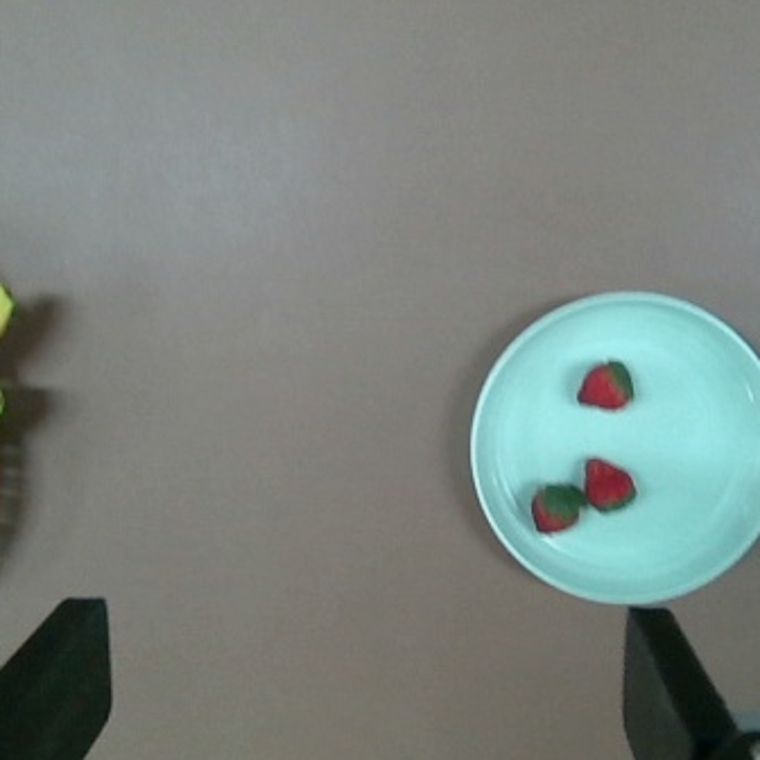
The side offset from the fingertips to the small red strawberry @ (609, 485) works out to 128mm to the right.
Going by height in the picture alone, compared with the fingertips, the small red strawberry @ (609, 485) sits higher.
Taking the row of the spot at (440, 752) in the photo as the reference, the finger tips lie above it.
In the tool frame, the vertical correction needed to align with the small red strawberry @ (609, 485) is 75mm down.
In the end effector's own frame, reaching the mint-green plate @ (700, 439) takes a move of 190mm to the right, 49mm down and 405mm forward.
